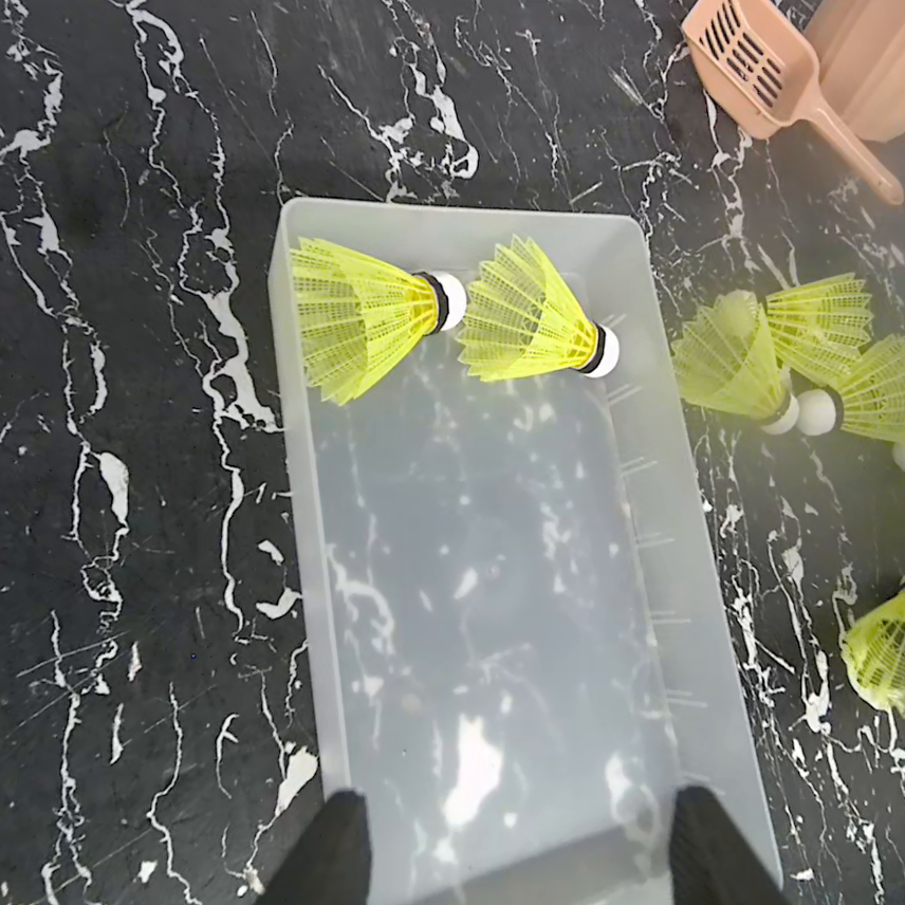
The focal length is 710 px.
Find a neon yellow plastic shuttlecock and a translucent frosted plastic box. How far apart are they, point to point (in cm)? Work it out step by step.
Neon yellow plastic shuttlecock: at (903, 648), depth ≈ 40.6 cm
Translucent frosted plastic box: at (522, 666), depth ≈ 32.5 cm
Gap in the image plane ≈ 21.9 cm
Depth gap = 40.6 − 32.5 = 8.1 cm
Straight-line distance = √(gap in the image plane² + depth gap²) = √(21.9² + 8.1²) = 23.3 cm
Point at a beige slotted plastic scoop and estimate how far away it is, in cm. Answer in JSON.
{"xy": [749, 50], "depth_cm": 50.6}
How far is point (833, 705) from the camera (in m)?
0.40
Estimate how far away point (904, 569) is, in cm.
44.8
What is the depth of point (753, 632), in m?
0.39
